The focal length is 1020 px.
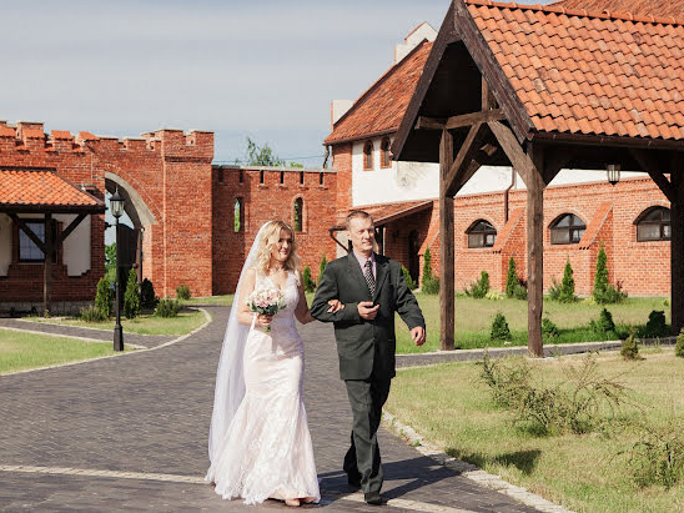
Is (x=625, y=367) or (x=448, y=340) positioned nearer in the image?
(x=625, y=367)

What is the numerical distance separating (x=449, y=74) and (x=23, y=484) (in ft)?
35.7

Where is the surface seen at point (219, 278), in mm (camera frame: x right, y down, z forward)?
(-5090, 930, 42187)

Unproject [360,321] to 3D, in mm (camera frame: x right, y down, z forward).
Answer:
(125, 446, 6991)

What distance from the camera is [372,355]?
6.93 meters

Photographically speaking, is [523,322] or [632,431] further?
[523,322]

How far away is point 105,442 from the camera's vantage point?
29.8ft

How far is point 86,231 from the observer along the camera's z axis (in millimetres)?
31234

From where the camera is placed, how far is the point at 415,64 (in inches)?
1758

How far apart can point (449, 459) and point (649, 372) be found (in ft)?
17.4

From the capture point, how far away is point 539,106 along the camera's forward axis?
1416 centimetres

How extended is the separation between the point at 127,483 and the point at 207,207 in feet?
112

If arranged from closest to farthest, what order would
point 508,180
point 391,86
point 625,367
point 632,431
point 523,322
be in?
point 632,431, point 625,367, point 523,322, point 508,180, point 391,86

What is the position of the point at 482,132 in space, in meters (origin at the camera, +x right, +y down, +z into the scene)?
(2.20, -1.93, 15.89)

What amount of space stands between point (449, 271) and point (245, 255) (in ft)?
88.6

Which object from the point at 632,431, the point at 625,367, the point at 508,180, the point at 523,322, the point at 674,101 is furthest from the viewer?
the point at 508,180

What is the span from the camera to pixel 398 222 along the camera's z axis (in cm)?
4148

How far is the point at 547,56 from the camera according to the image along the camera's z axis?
15.0 metres

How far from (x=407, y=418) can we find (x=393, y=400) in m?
1.24

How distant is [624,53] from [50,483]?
11855mm

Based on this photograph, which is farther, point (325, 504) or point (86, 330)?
point (86, 330)

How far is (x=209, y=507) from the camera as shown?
6589 mm

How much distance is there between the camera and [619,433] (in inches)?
344
